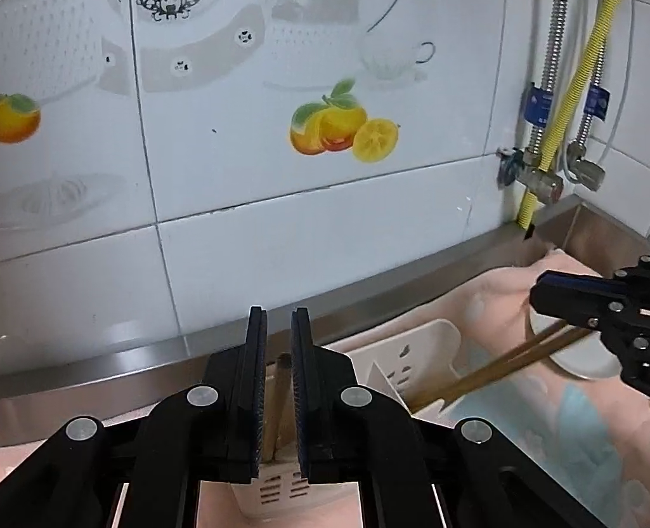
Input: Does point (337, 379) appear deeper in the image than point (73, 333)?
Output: No
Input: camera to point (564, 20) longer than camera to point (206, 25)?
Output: Yes
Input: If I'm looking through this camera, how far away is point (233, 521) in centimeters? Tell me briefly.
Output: Point (233, 521) sits about 28.2 cm away.
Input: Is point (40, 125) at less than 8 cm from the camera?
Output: No
